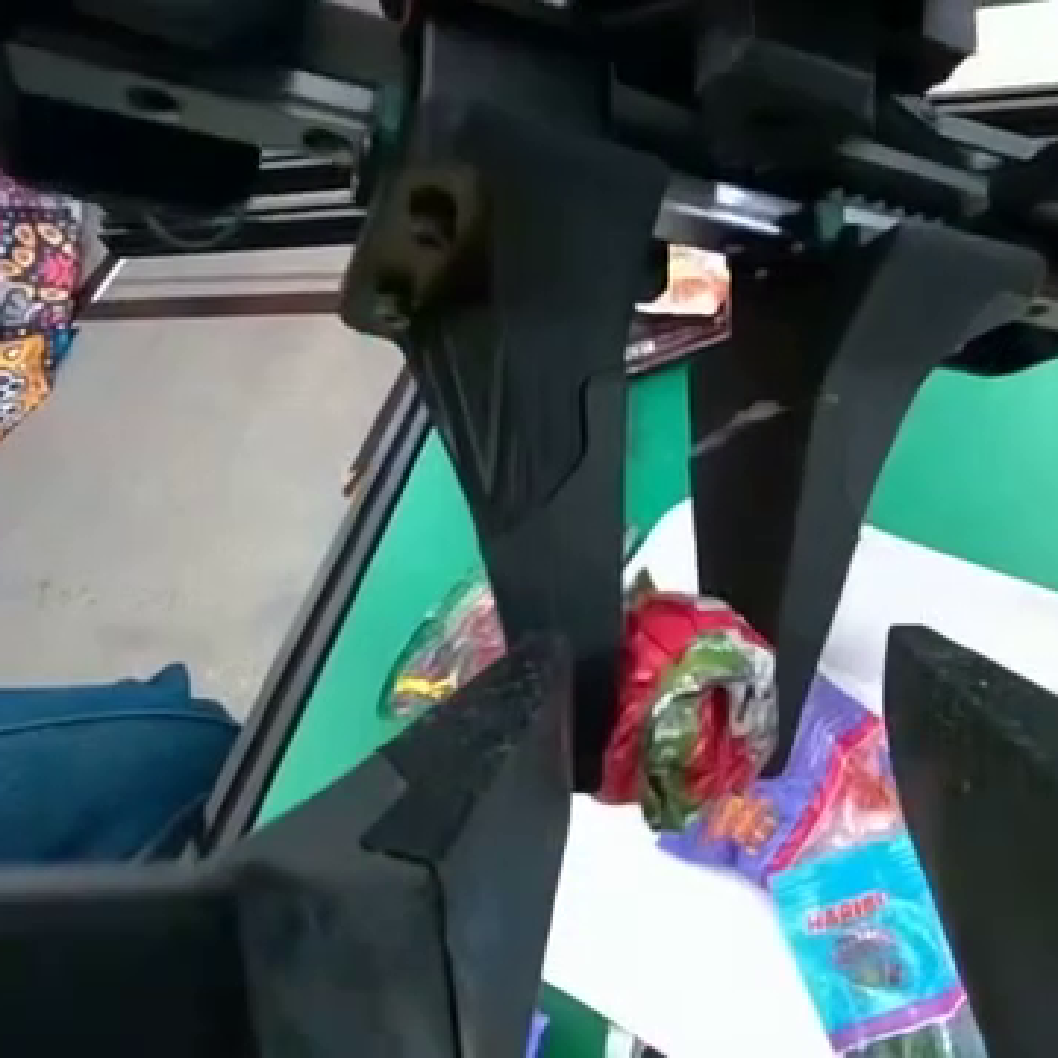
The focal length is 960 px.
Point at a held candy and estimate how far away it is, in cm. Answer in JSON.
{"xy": [683, 706], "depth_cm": 11.7}
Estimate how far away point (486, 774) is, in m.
0.073
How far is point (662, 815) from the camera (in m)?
0.118
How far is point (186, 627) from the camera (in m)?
1.456
